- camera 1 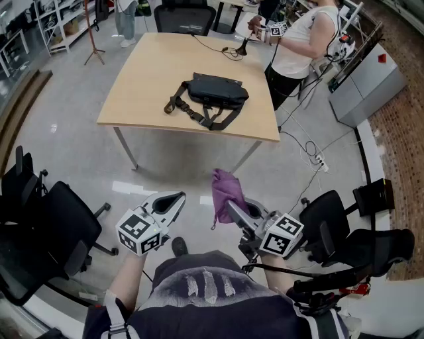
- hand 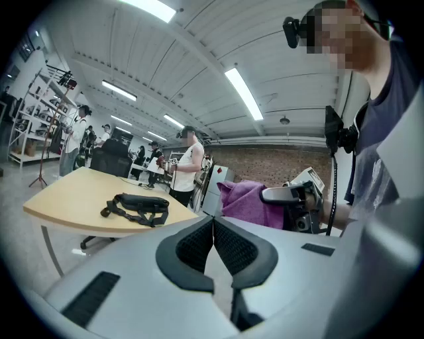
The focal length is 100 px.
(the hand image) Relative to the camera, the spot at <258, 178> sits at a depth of 277 cm.
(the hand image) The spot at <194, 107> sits 275 cm from the camera.
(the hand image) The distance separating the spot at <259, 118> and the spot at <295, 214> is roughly 221 cm.
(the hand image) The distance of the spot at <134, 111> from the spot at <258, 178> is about 551 cm.
